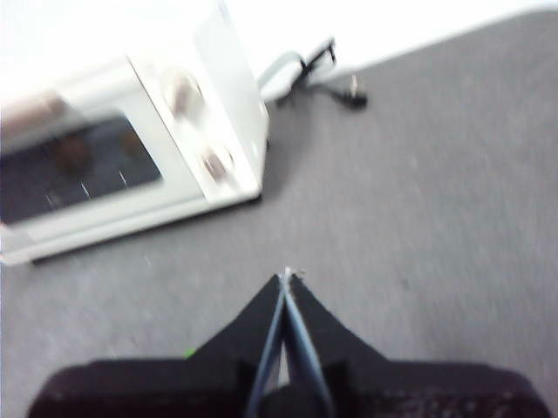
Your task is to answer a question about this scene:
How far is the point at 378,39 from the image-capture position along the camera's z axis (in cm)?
69.6

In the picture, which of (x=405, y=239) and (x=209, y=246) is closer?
(x=405, y=239)

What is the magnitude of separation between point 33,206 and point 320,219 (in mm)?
337

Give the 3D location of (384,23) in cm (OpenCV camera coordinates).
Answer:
(17.0, -31.7, 68.0)

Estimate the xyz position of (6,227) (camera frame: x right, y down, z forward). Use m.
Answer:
(-0.341, 0.024, 0.481)

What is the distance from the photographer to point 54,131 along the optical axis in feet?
1.33

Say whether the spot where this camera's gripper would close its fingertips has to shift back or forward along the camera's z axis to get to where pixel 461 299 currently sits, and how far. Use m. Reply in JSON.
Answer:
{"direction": "forward", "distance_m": 0.153}

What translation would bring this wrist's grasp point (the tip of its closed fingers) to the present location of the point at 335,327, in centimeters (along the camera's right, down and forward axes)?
(1.2, 0.2, -4.2)

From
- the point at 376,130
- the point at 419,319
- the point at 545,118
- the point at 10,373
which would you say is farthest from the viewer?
the point at 376,130

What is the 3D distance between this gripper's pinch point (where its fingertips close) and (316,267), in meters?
0.23

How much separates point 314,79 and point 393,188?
1.260ft

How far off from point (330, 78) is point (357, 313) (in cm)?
53.1

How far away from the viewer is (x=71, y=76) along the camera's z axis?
367 mm

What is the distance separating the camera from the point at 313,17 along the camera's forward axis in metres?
0.67

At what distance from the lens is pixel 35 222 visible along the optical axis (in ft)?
1.57

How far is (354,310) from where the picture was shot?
30.8cm

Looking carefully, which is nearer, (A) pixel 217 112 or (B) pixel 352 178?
(A) pixel 217 112

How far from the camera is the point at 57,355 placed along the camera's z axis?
0.37 m

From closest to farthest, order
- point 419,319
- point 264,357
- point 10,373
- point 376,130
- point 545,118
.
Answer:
1. point 264,357
2. point 419,319
3. point 10,373
4. point 545,118
5. point 376,130

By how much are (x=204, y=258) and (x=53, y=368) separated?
0.17 m

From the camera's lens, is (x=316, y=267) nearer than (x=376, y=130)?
Yes

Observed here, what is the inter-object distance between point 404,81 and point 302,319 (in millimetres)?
599

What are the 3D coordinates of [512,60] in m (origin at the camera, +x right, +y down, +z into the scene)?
(0.319, -0.208, 0.557)

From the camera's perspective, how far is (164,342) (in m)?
0.34

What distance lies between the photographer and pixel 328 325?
3.67 inches

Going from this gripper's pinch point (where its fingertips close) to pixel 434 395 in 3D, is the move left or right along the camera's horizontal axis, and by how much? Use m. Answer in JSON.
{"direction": "right", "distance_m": 0.020}

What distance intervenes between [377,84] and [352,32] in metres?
0.12
